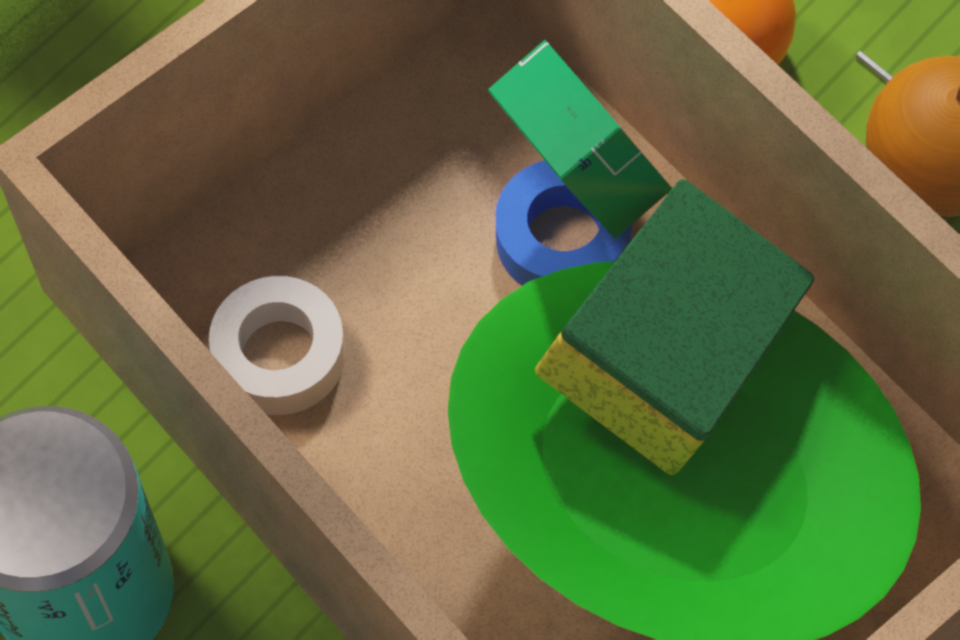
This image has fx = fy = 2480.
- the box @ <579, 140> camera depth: 38.1 inches
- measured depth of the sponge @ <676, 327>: 37.2 inches
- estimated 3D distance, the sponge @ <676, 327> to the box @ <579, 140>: 3.3 inches
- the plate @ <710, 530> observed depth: 37.3 inches
